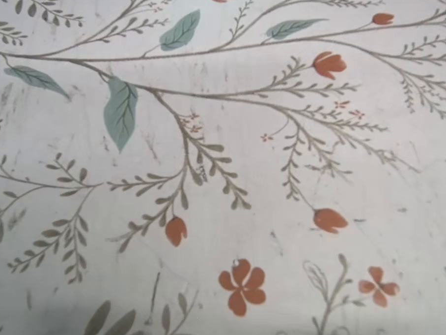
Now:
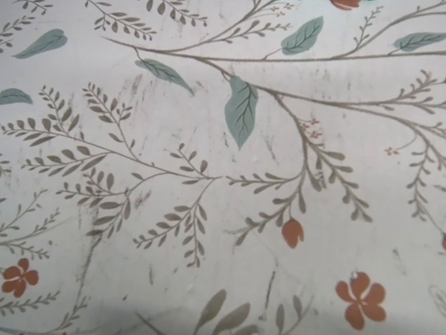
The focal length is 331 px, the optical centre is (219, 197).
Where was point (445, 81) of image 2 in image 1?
[312, 65]
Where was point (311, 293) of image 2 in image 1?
[195, 289]
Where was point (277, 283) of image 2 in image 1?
[162, 284]
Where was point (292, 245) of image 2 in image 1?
[175, 243]
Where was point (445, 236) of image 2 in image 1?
[315, 212]
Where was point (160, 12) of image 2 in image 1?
[31, 13]
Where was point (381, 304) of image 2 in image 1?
[261, 287]
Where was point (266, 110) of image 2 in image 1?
[146, 109]
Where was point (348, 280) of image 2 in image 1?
[230, 269]
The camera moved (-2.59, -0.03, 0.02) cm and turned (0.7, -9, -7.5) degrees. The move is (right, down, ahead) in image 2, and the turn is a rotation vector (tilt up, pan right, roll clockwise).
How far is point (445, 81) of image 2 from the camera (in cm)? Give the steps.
Match in image 1: (312, 65)
Lens distortion: small, but non-square pixels can throw off triangulation
Estimated depth ≈ 14.7 cm
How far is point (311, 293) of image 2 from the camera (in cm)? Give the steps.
Match in image 1: (195, 289)
Lens distortion: small, but non-square pixels can throw off triangulation
Estimated depth ≈ 11.4 cm
